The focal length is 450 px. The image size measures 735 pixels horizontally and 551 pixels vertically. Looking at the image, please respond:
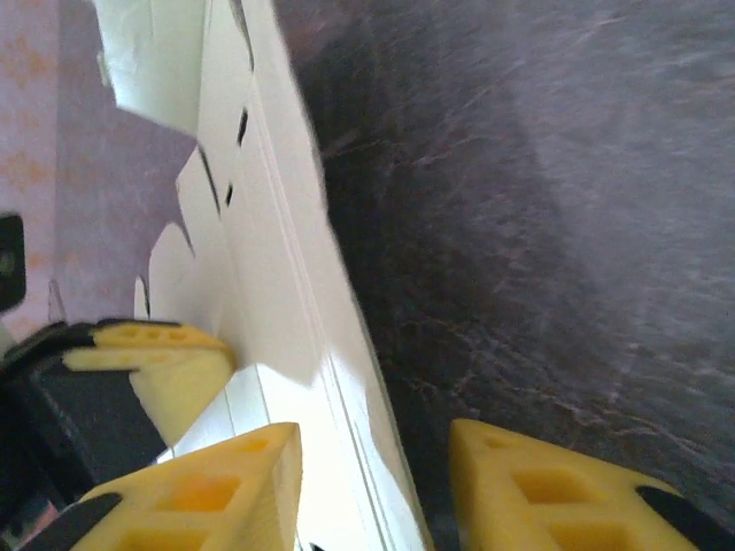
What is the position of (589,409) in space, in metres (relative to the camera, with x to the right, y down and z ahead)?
(0.045, 0.029, 0.093)

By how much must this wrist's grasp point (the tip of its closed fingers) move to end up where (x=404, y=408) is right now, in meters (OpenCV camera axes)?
(0.009, 0.005, 0.040)

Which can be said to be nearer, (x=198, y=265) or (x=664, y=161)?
(x=664, y=161)

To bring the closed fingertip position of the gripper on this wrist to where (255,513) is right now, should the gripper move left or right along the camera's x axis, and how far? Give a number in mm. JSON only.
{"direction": "left", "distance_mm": 17}

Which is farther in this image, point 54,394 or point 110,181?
point 110,181

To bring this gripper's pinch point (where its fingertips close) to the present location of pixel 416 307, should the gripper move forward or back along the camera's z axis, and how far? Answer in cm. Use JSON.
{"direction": "forward", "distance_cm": 3.4}

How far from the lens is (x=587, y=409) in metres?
0.093

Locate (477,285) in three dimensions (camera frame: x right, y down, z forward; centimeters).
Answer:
(2.6, 0.3, 11.2)

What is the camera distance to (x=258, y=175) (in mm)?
182

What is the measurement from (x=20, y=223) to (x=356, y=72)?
165mm

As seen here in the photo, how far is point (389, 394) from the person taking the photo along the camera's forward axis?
0.138 metres

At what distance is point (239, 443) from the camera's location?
0.265 feet

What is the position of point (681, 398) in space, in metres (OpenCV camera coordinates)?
(0.056, 0.023, 0.081)

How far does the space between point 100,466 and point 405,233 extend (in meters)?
0.148

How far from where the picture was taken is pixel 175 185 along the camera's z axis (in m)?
0.263

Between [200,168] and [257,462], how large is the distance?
194mm

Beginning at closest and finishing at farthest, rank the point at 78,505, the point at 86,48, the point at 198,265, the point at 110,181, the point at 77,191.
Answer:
the point at 78,505 → the point at 198,265 → the point at 110,181 → the point at 86,48 → the point at 77,191

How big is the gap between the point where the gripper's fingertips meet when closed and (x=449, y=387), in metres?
0.034

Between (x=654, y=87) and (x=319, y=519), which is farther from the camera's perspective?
(x=319, y=519)

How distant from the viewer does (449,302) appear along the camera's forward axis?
0.119m

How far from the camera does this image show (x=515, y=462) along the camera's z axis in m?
0.072

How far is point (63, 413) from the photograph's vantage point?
0.540 feet

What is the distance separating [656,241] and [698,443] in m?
0.037

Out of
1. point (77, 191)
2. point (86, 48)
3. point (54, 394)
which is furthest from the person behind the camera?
point (77, 191)

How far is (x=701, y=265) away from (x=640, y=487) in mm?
39

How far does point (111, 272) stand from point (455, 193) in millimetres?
376

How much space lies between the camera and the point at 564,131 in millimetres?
93
